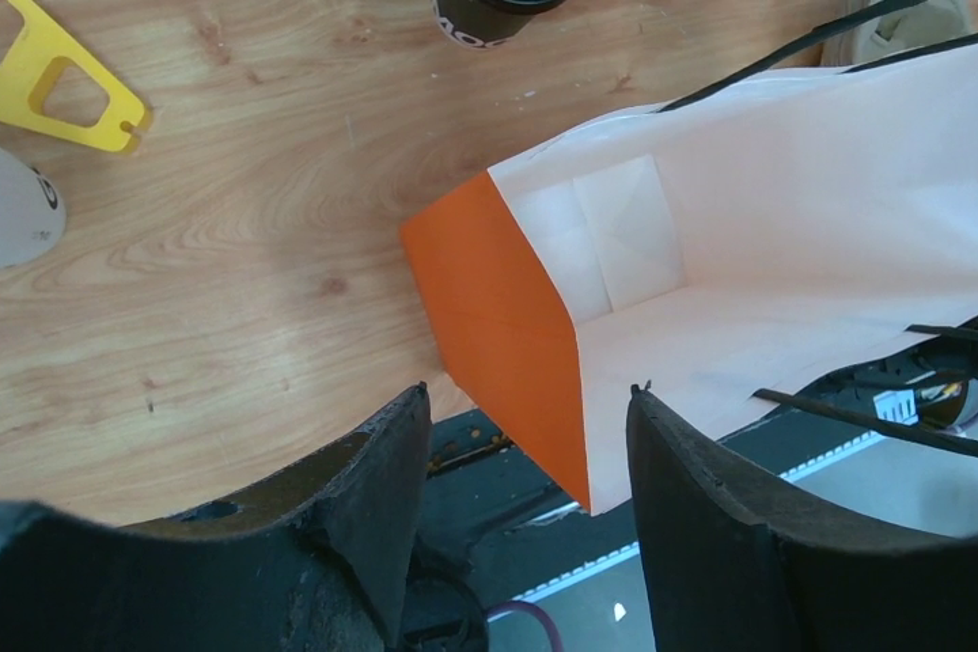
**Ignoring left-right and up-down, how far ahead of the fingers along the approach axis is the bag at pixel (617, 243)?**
21.6 cm

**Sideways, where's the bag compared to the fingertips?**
right 5.7 cm

